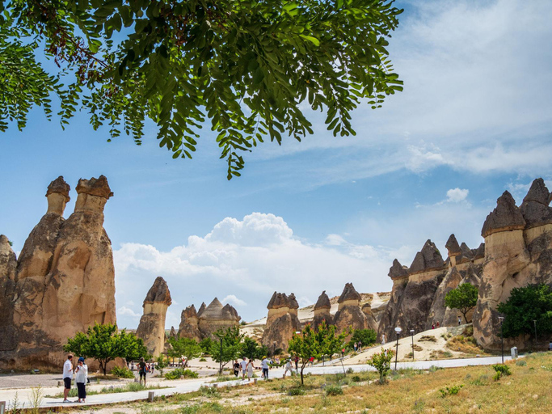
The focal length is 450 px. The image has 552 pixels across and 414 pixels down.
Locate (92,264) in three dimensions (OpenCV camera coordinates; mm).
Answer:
(-12082, 3807, 29864)

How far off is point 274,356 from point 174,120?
5123 centimetres

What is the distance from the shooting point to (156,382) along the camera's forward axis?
80.8 feet

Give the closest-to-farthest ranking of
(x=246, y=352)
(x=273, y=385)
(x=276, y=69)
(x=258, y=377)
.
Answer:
1. (x=276, y=69)
2. (x=273, y=385)
3. (x=258, y=377)
4. (x=246, y=352)

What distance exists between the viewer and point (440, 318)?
44713 mm

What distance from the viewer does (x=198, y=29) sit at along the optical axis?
273cm

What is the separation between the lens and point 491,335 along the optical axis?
31.4 meters

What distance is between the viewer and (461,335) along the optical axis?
34.0 metres

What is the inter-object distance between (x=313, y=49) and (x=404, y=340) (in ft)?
118

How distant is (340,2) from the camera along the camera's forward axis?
3038 mm

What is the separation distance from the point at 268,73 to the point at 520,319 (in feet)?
106

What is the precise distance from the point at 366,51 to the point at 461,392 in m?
13.4

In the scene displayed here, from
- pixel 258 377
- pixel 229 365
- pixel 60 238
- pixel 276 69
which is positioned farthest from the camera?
pixel 229 365

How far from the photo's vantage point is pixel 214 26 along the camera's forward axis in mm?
2925

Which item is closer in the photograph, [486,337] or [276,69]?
[276,69]

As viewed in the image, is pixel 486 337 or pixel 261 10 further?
pixel 486 337

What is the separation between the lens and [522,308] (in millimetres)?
30071

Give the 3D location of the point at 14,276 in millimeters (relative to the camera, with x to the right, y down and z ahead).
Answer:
(-16792, 4432, 29121)

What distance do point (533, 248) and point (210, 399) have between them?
89.5 ft

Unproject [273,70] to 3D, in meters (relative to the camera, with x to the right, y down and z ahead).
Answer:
(-0.01, -0.81, 2.70)

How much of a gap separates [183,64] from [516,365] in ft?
69.0

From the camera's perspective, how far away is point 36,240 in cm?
2975
